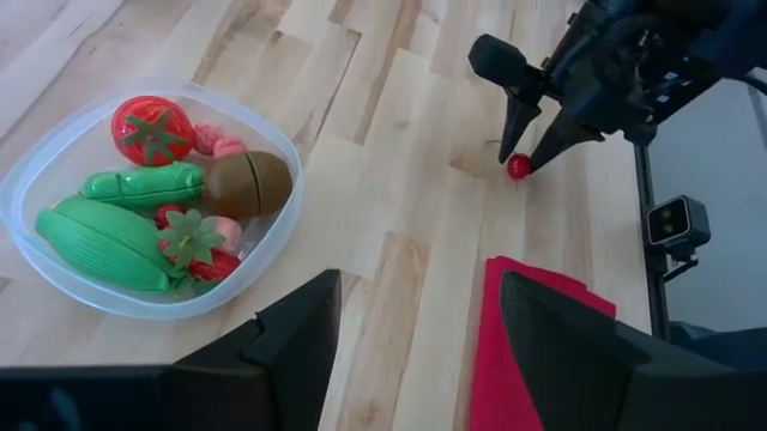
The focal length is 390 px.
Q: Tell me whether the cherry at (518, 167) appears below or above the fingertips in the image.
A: above
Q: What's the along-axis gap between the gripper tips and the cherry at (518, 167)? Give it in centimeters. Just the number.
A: 32.5
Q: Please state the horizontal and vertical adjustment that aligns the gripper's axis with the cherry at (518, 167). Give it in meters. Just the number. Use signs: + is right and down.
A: (+0.133, +0.036)
